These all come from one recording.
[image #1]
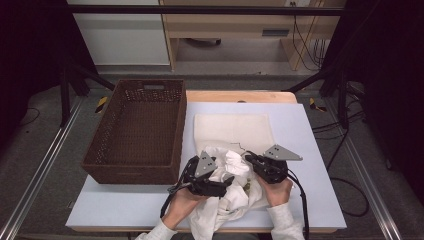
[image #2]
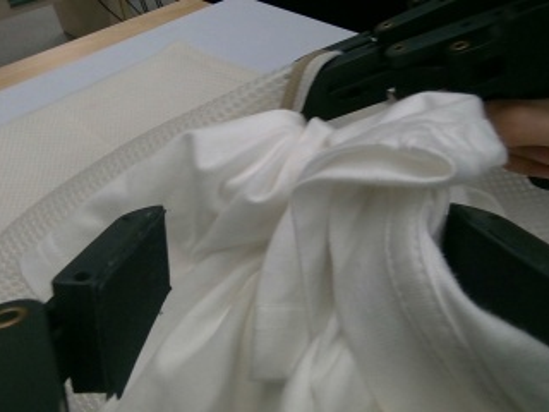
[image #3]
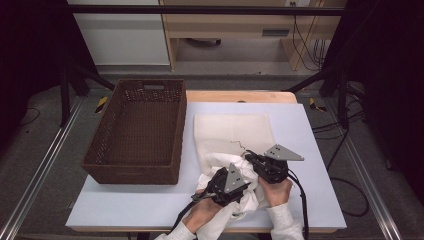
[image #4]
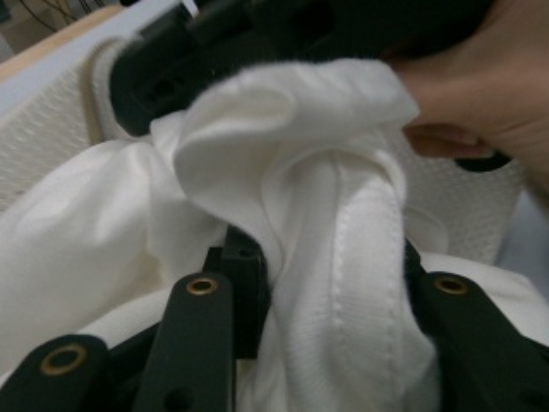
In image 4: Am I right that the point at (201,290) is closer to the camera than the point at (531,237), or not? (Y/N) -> Y.
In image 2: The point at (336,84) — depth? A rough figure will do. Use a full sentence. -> Looking through the camera, the point at (336,84) is about 151 millimeters away.
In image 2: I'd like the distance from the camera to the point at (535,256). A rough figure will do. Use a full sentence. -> The distance from the camera to the point at (535,256) is 71 millimeters.
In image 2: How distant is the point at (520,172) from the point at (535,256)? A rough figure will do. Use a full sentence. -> The actual distance between the point at (535,256) and the point at (520,172) is close to 134 millimeters.
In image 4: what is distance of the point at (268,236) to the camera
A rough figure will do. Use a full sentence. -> The image puts the point at (268,236) at a depth of 83 millimeters.
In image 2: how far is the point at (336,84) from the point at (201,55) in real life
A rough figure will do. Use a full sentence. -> The distance from the point at (201,55) to the point at (336,84) is 278 millimeters.
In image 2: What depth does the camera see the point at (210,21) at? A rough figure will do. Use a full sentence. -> From the lens, the point at (210,21) is about 450 millimeters away.
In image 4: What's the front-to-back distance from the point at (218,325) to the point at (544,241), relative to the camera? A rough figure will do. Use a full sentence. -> Relative to the camera, the point at (544,241) is deeper than the point at (218,325) by 124 millimeters.
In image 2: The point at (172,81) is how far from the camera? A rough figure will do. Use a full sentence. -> The scene depth at the point at (172,81) is 351 millimeters.
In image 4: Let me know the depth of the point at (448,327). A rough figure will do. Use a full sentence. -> The camera is separated from the point at (448,327) by 61 millimeters.
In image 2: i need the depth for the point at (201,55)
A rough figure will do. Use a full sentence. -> From where the picture was taken, the point at (201,55) is about 386 millimeters away.
